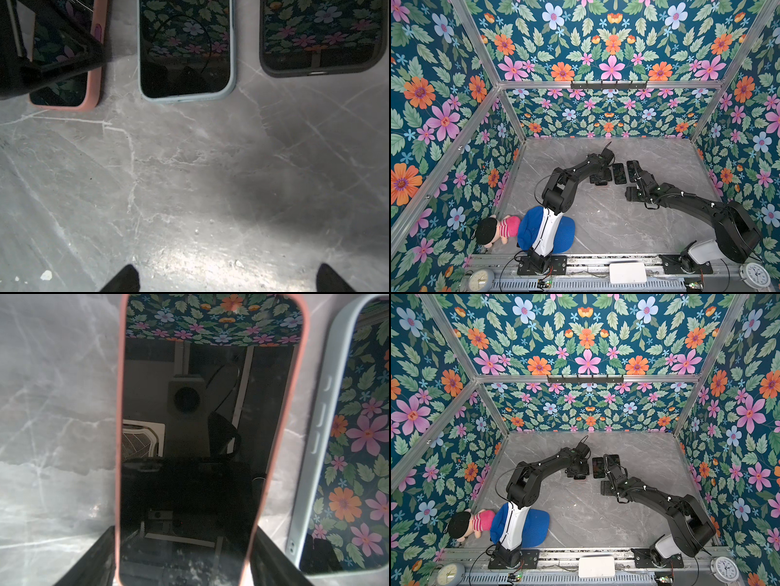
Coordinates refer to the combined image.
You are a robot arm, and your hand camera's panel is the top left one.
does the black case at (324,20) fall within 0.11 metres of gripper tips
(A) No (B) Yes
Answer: A
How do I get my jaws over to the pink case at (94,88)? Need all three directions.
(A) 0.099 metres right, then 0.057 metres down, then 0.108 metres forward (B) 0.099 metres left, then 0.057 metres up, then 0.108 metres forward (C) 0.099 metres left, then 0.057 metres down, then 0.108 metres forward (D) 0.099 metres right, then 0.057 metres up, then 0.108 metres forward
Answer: B
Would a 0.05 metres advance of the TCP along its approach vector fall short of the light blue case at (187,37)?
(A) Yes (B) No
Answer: A
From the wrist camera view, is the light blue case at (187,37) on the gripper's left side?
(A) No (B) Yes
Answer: B
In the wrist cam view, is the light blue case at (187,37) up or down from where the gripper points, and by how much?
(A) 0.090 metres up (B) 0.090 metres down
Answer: A
